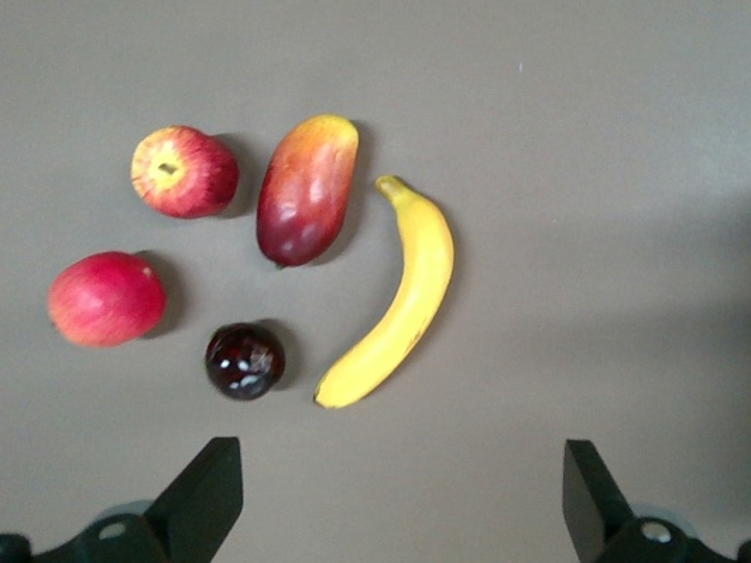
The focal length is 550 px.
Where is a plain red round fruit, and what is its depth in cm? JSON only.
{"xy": [107, 298], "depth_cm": 41.2}
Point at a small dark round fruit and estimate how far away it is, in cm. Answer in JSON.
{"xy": [244, 354], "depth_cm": 41.5}
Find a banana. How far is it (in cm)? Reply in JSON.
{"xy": [427, 241], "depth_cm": 41.1}
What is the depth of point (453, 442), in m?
0.453
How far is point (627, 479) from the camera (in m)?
0.441
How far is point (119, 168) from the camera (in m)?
0.465
